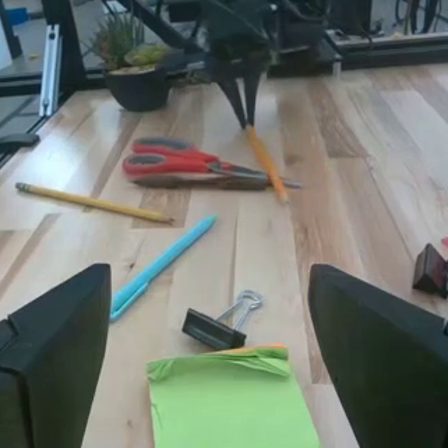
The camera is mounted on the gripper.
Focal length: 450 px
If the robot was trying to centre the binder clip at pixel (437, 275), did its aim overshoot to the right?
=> no
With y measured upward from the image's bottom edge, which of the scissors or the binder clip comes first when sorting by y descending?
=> the scissors
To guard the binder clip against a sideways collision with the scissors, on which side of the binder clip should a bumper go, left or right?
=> left
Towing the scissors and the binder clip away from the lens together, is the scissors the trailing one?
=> no
